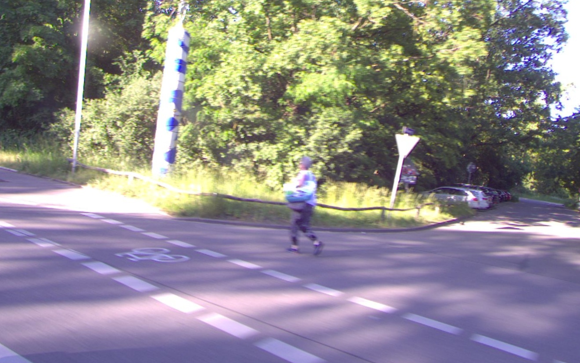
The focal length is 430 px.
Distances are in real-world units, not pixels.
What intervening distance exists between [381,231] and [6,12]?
53.3 ft

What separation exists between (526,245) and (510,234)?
128 inches

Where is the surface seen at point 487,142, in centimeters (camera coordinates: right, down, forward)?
(2159, -411, 4755)

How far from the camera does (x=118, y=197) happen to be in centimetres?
1079

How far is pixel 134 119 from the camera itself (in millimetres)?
15738

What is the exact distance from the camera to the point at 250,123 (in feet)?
47.9

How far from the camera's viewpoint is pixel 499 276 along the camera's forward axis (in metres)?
7.90

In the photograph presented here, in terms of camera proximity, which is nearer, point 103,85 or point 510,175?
point 103,85

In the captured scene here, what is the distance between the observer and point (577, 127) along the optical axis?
5209 cm

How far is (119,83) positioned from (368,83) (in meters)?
10.2

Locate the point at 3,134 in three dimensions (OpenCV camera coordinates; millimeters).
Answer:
(-12150, -1911, 18111)

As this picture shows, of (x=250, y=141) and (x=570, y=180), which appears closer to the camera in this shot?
(x=250, y=141)

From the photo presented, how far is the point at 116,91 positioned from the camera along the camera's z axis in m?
17.2

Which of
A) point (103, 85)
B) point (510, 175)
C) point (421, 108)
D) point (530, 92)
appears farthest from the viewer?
point (510, 175)

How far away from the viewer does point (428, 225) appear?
49.3 ft

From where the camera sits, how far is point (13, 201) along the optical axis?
925 centimetres

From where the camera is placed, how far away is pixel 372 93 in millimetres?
15589

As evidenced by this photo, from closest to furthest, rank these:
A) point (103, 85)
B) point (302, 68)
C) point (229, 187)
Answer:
1. point (229, 187)
2. point (302, 68)
3. point (103, 85)

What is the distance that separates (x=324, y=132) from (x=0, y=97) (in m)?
14.4

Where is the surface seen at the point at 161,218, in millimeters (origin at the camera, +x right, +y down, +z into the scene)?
(-2853, 779, 9565)

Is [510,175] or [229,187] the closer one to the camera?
[229,187]

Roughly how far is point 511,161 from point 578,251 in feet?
189

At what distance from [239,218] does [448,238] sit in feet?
21.2
